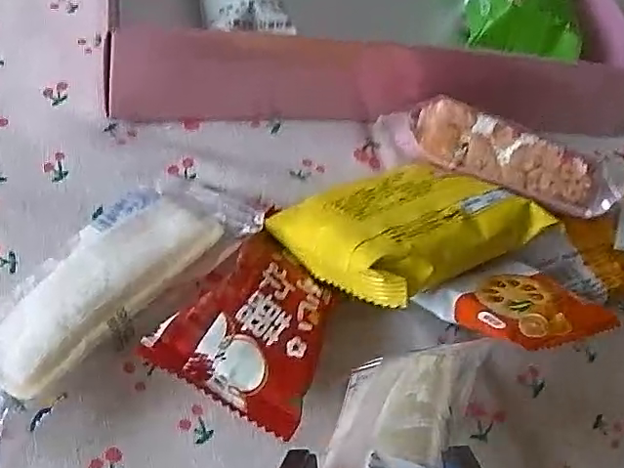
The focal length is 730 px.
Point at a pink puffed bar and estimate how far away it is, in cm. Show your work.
Position in the image: (501, 149)
Edge pixels: (494, 183), (515, 122)
Size in pixels = √((515 − 494)² + (183 − 122)²) = 65 px
Real size ≈ 2.4 cm
Distance from the camera = focal length × real size / size in pixels = 730 × 2.4 / 65 = 27.0 cm
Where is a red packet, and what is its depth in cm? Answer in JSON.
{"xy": [242, 351], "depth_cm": 20.5}
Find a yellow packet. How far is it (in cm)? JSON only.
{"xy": [411, 224], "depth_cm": 23.4}
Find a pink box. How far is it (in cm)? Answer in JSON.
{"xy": [383, 83], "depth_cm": 27.6}
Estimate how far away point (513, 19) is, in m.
0.309
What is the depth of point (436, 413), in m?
0.147
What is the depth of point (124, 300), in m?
0.202
